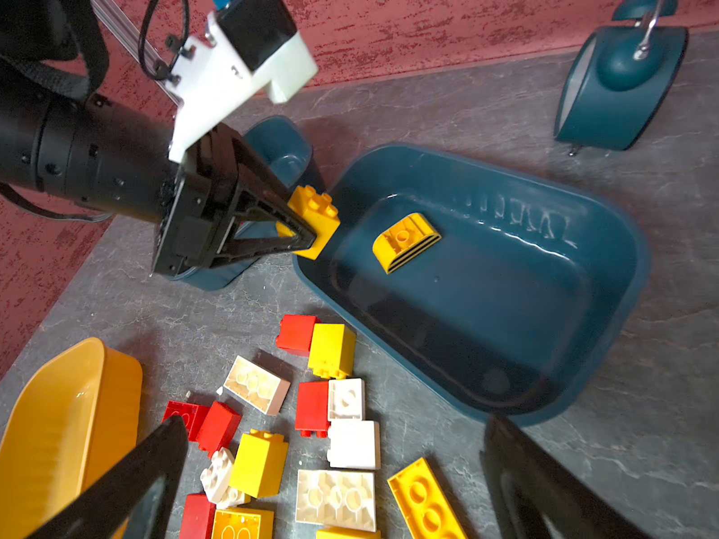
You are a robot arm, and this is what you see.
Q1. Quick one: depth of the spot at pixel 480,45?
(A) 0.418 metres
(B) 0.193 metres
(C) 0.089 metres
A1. A

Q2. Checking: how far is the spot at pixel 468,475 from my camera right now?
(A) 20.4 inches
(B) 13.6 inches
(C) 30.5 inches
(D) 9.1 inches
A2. D

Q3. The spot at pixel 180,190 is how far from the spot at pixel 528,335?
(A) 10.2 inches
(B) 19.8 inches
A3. A

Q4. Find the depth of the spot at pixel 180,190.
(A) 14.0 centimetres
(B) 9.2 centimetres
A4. A

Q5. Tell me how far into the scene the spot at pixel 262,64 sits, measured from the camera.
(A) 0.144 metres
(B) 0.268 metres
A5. A

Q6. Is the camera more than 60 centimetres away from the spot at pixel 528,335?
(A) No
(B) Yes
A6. A

